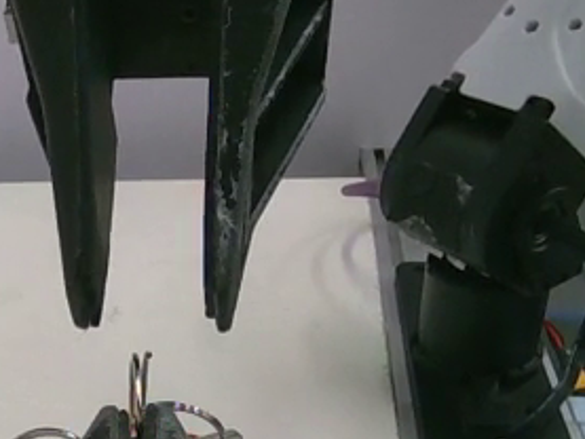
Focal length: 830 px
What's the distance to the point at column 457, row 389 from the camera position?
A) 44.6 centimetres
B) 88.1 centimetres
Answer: A
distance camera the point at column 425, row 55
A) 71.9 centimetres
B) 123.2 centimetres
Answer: A
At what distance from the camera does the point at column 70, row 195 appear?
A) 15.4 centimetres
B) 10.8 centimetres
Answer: A
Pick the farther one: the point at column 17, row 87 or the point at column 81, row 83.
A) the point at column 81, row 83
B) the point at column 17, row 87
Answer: B
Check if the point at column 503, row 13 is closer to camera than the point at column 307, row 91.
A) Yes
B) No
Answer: B
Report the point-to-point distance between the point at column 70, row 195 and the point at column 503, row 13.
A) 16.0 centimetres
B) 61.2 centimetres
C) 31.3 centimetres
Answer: C
